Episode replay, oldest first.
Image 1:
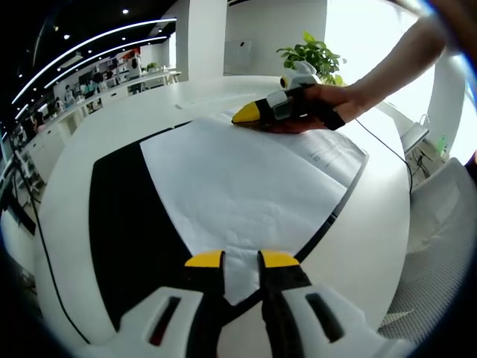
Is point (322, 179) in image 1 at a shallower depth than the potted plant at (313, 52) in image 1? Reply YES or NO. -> YES
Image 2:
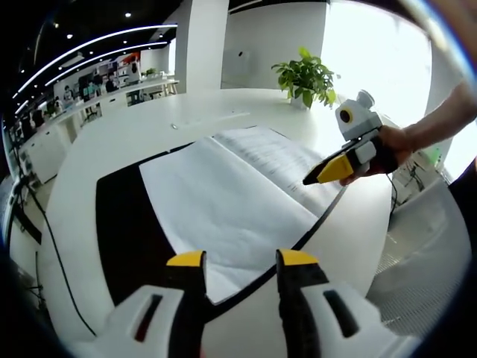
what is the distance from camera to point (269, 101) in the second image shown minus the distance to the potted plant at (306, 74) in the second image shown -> Close to 160 mm.
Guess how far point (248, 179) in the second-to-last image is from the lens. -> It's roughly 184 mm from the lens.
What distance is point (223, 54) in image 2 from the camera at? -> 2770 mm.
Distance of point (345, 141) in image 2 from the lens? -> That's 489 mm.
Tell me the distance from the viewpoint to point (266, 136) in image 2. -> 404 mm.
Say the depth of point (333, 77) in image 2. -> Depth: 650 mm.
